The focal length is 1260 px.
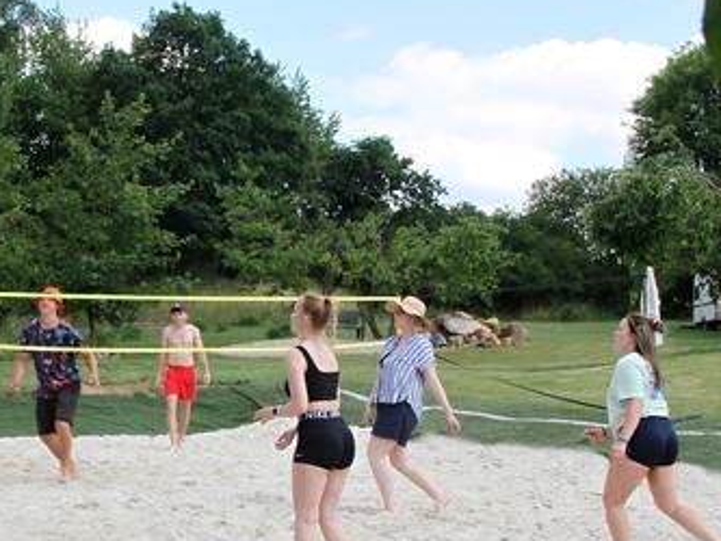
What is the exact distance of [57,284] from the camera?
25.4 m

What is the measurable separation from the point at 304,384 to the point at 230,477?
4433 millimetres

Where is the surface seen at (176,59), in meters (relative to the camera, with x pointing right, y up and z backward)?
(-7.37, 8.42, -50.57)

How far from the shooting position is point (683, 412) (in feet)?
45.9

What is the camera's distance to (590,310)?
3912cm

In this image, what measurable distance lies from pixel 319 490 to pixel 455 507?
3.02m

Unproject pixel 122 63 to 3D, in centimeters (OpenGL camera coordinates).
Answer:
(-914, 792, -4832)

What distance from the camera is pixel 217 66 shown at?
5001 cm

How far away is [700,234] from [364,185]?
20.8m

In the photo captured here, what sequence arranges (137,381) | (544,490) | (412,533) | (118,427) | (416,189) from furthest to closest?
(416,189), (137,381), (118,427), (544,490), (412,533)

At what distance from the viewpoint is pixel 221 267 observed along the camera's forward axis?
149 feet

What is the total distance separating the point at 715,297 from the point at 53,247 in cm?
1368

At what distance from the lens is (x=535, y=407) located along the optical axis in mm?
14216

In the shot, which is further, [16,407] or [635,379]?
[16,407]

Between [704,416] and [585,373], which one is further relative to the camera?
[585,373]

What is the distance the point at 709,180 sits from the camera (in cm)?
2636

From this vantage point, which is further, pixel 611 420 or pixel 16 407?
pixel 16 407

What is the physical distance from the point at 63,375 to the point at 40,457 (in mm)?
1778

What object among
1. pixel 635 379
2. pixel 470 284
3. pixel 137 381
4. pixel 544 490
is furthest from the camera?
pixel 470 284

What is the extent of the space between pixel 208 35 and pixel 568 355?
29.6m

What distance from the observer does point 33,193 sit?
31357 mm

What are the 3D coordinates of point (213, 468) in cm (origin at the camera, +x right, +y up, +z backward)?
(-124, -167, -1050)

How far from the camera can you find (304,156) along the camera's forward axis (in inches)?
1947
